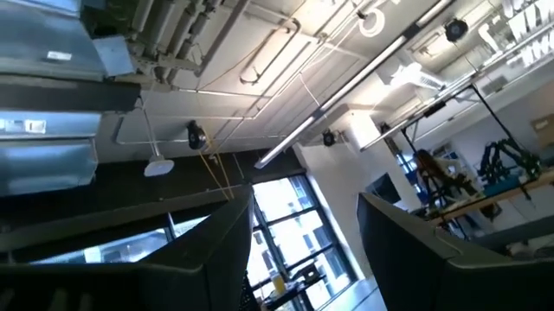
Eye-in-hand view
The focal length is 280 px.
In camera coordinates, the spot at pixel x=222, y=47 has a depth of 2.3 m.
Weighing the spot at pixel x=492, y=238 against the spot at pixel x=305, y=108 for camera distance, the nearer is the spot at pixel x=492, y=238.
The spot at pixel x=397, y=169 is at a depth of 4.2 m.
